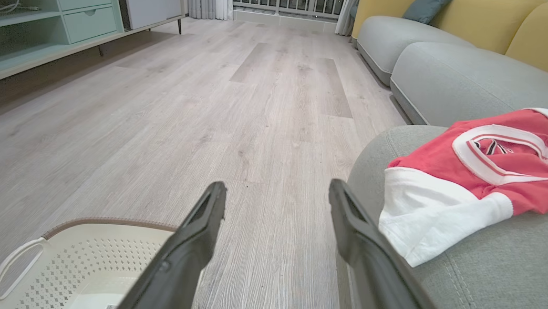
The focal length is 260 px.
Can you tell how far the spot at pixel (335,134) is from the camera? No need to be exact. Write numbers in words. One thousand two hundred three millimetres
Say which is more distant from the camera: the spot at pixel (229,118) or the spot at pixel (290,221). The spot at pixel (229,118)
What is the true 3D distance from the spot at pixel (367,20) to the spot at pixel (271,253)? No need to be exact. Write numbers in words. Two thousand five hundred sixty-five millimetres
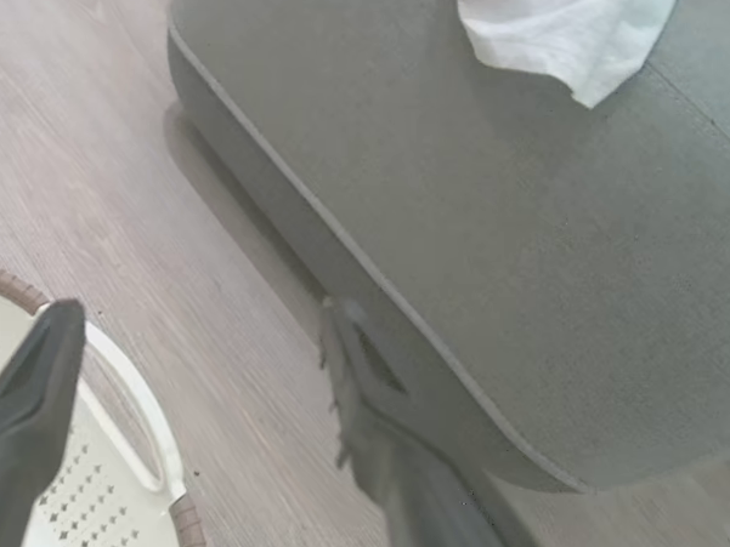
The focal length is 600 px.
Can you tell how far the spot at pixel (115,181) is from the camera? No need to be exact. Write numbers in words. Five hundred forty-seven millimetres
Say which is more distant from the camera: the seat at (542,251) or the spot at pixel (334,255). The spot at pixel (334,255)
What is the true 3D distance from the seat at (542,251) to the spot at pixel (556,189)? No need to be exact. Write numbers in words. Forty-two millimetres
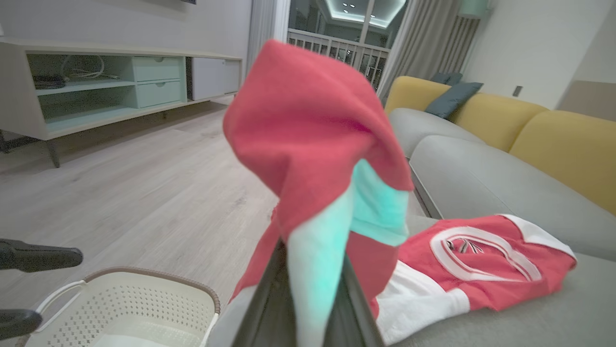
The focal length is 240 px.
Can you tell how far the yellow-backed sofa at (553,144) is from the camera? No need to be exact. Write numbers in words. One thousand three hundred eight millimetres
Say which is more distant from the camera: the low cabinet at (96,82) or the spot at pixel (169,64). The spot at pixel (169,64)
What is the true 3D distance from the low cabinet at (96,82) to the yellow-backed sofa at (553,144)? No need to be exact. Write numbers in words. Two thousand five hundred two millimetres
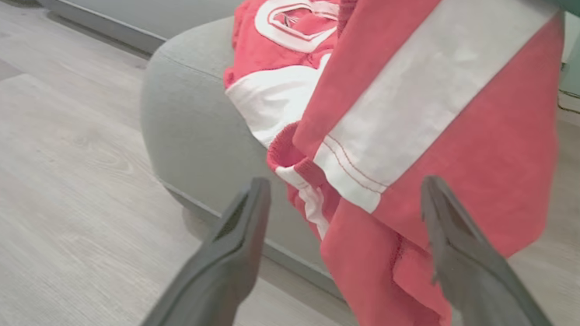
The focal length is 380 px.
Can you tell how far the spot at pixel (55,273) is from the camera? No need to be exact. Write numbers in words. Six hundred ninety millimetres
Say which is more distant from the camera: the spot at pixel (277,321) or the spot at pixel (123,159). The spot at pixel (123,159)
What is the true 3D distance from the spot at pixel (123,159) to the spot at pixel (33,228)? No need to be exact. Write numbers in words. Two hundred twenty-three millimetres
